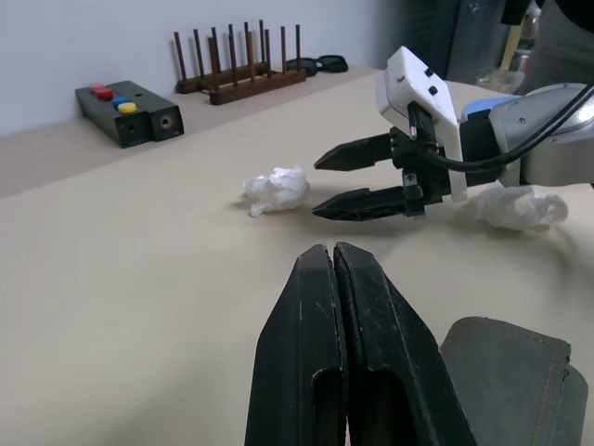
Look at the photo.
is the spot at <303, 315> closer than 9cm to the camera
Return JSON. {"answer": true}
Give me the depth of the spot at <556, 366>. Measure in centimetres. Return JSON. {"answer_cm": 16}
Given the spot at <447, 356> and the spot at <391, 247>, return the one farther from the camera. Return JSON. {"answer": "spot at <391, 247>"}
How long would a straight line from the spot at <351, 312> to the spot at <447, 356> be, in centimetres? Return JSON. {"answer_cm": 13}
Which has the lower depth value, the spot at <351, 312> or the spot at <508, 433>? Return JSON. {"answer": "spot at <351, 312>"}
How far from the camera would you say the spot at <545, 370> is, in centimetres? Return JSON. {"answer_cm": 16}
